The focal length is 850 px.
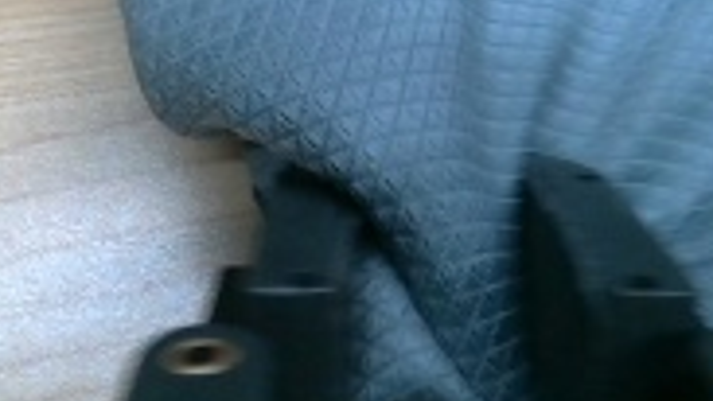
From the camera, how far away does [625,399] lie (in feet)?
0.24

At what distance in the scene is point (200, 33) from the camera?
0.283 ft

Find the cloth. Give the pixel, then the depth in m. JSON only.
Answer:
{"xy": [539, 1], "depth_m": 0.099}

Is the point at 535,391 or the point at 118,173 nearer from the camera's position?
the point at 535,391

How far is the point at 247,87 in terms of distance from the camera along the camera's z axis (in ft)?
0.28

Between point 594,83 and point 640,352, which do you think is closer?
point 640,352

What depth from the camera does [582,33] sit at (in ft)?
0.33

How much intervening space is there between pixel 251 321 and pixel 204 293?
0.125ft

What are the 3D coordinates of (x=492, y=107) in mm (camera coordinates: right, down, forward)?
(15, -10, 94)

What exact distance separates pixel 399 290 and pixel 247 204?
3.4 centimetres

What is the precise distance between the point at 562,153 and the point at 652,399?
3.3 centimetres

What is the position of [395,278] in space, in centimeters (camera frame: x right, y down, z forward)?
(0.4, 0.8, 8.9)

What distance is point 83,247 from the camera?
0.11 metres

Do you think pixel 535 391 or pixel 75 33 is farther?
pixel 75 33

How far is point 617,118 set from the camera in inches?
3.92

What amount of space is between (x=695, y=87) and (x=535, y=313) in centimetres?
3.7

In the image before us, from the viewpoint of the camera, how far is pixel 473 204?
9.1cm

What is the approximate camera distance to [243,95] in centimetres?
8.5
